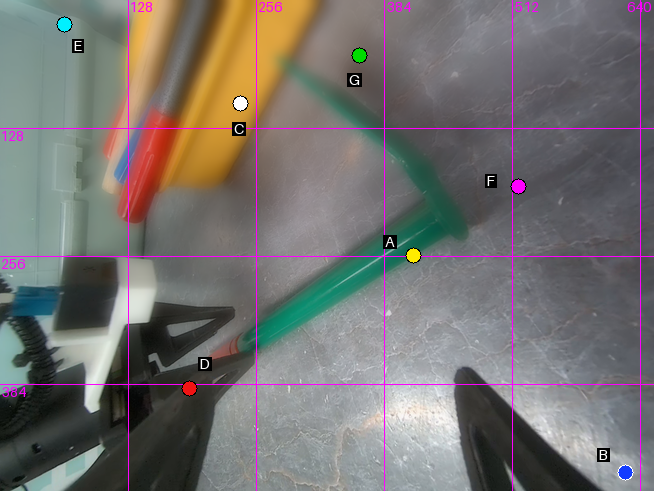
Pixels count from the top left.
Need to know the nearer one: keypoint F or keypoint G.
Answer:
keypoint F
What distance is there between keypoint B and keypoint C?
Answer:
312 mm
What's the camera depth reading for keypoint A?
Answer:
161 mm
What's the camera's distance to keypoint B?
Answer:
117 mm
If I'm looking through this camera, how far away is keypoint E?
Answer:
412 mm
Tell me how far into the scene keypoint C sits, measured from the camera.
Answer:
243 mm
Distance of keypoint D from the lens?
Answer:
85 mm
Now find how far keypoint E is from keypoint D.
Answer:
593 mm
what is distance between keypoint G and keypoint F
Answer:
143 mm
